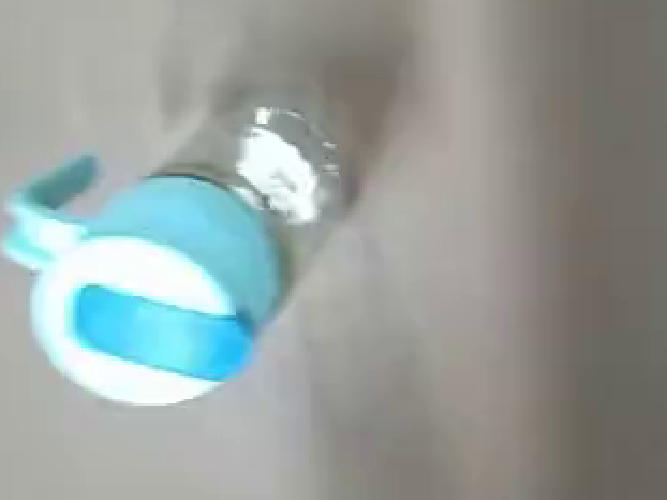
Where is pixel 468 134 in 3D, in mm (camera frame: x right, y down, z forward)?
(68, -58, 414)

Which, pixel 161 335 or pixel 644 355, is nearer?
pixel 161 335

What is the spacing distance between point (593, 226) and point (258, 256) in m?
0.218

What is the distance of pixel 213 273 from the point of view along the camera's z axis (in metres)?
0.244

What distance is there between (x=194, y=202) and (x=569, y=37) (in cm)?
22.1

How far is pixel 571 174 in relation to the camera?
0.414m

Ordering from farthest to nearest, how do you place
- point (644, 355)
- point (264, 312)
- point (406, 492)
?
1. point (406, 492)
2. point (644, 355)
3. point (264, 312)

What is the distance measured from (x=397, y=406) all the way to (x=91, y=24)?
257mm

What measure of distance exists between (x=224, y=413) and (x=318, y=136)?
169 millimetres

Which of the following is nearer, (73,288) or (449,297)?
(73,288)

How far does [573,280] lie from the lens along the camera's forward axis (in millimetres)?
430

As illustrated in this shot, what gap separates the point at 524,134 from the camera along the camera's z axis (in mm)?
411

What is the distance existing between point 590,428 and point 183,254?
0.298m

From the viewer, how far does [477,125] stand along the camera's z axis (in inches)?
16.25

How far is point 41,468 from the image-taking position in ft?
1.652

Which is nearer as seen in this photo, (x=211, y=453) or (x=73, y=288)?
(x=73, y=288)

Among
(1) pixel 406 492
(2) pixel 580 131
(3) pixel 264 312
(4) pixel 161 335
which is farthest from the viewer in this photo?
(1) pixel 406 492

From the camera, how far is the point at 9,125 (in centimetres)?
44.2

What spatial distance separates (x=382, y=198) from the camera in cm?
42.9

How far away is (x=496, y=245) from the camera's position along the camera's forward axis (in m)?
0.429

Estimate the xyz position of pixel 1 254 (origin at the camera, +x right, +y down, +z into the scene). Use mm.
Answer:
(-182, 3, 465)

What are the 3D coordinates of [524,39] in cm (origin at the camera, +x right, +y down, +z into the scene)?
(9.2, -10.1, 39.8)

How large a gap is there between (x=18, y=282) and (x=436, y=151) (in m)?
0.241
